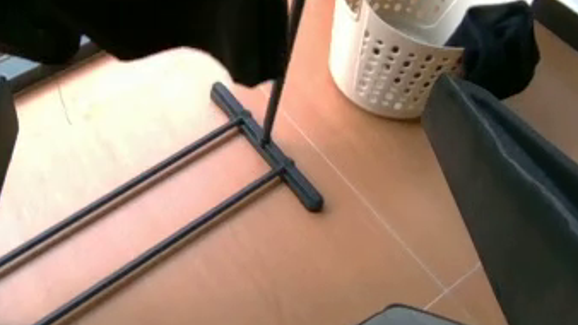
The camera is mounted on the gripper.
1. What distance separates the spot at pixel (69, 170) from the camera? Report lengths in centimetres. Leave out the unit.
123.8
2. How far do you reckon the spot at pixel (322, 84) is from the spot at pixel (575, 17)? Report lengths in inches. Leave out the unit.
27.9
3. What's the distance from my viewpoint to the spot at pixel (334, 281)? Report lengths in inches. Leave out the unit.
48.4
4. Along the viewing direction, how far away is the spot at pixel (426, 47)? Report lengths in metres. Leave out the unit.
1.168
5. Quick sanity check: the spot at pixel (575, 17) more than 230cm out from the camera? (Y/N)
N
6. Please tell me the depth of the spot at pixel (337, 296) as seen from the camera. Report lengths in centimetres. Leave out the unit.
121.4
